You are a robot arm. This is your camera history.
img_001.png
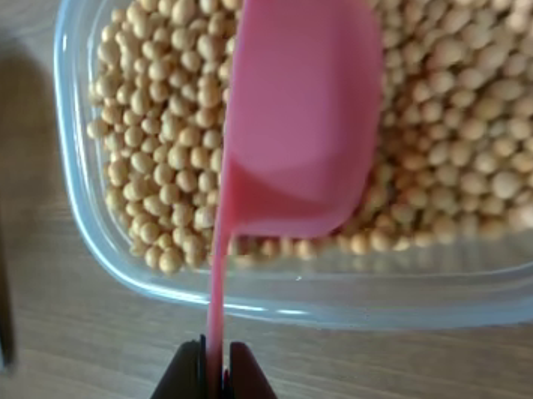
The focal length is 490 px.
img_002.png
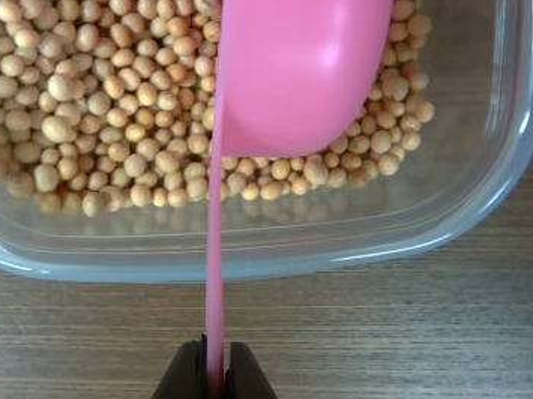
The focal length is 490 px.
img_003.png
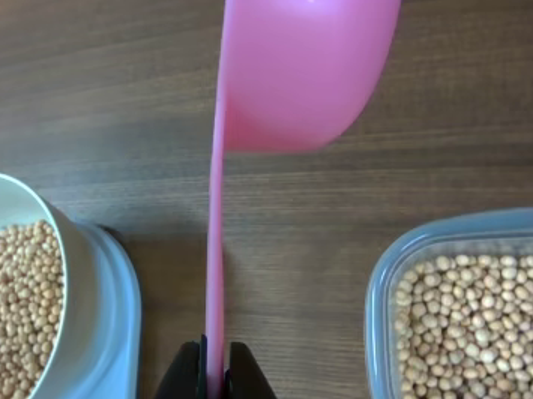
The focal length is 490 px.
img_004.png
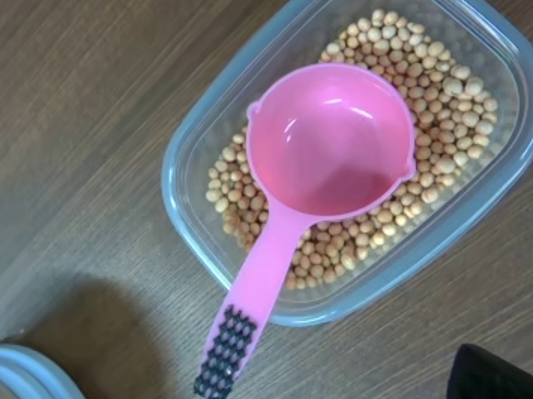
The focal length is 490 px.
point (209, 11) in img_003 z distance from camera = 40.9 cm
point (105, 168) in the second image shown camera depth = 14.5 cm
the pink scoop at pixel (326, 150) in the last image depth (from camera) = 24.1 cm
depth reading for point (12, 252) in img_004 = 35.4 cm
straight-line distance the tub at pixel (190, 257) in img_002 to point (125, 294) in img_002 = 8.3 cm
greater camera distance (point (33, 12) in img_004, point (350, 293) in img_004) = Point (33, 12) in img_004
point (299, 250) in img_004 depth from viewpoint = 24.8 cm
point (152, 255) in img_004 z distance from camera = 32.0 cm
